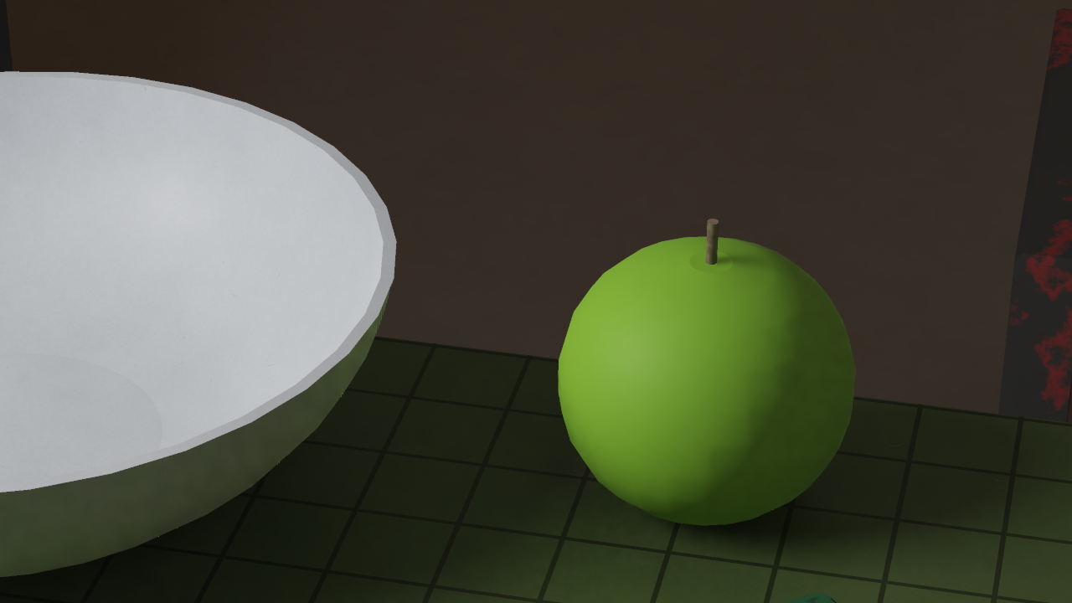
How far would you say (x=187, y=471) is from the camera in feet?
1.955

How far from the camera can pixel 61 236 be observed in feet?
2.408

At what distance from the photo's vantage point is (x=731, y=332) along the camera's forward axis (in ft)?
2.053

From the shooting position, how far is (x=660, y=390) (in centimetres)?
62.5

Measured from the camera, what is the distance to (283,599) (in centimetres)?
63.6

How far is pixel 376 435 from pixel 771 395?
111 mm

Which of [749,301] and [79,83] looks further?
[79,83]

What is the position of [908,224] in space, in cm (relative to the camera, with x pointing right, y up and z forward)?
(30.6, 6.4, 240.3)

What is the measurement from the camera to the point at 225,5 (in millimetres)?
2753

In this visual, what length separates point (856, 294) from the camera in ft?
7.565

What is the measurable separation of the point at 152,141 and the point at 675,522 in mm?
176

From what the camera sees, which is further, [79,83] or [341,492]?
[79,83]

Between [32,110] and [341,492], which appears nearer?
[341,492]

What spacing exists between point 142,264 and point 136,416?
0.053m

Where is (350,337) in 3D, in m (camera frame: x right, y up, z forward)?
(-0.040, -0.008, 0.629)

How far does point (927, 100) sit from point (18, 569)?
2050mm

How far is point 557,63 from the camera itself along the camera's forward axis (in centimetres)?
265.2

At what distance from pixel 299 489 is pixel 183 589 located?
4.4 centimetres

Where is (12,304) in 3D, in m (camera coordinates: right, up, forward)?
(-0.130, -0.001, 0.726)

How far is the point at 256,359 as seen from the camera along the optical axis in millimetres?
696

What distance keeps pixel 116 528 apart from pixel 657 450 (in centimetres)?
11.7
